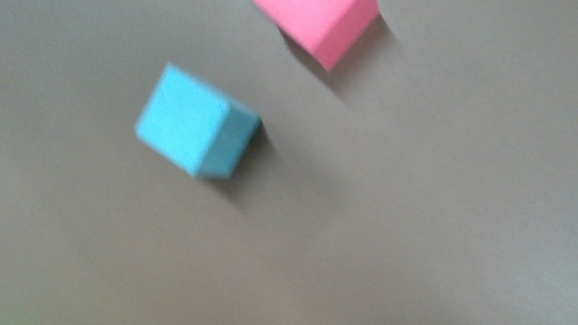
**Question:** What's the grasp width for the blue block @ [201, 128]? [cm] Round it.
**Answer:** 8 cm

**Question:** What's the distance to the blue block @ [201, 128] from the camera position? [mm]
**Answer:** 319 mm

